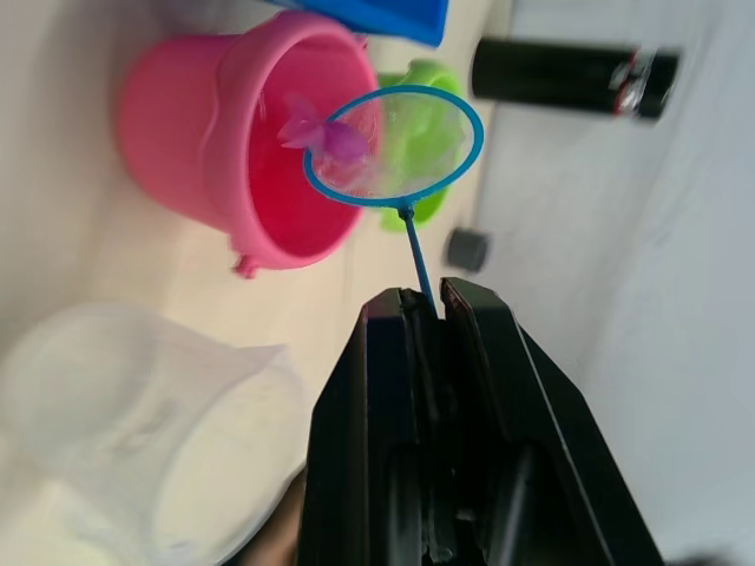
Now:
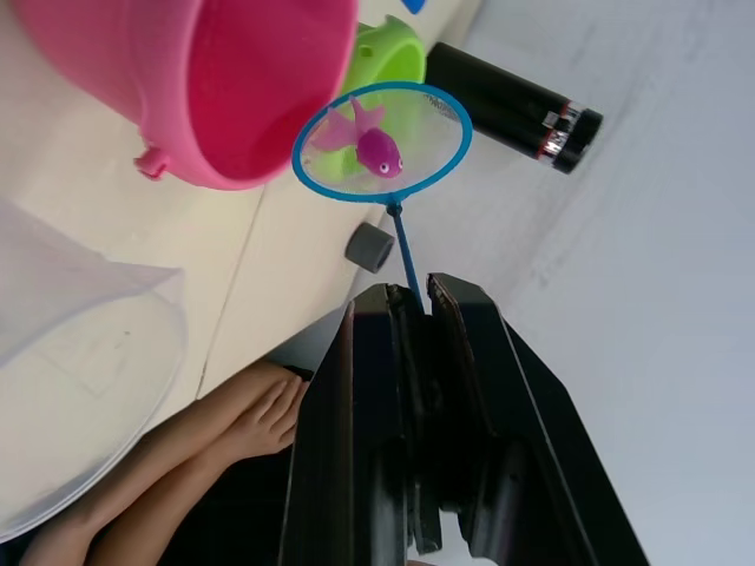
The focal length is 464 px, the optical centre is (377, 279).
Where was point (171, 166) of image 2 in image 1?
[261, 264]
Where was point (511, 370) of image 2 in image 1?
on the gripper
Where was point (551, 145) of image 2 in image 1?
[627, 101]
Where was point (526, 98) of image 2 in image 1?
[585, 66]
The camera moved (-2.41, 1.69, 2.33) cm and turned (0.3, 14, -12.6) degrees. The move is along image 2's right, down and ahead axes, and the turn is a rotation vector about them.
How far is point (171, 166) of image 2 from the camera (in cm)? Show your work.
Match in image 1: (261, 264)
Lens distortion: small
With the camera's turn undone = (261, 264) rotated by (-0.3, -14, 12.6) degrees = (138, 224)
Parallax in y = 224 − 166 = 58 px
Pixels from centre = 224 − 279 = -55 px
Depth = (focal length × move down − pixels from centre × move ahead) ÷ parallax = (464 × 1.69 − (-55) × 2.33) ÷ 58 = (784.16 − (-128.15)) ÷ 58 = 912.31 ÷ 58 = 15.7 cm
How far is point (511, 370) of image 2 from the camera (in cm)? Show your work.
Match in image 1: it moves with the camera, so can't triangulate
Estimated depth ≈ 6.4 cm
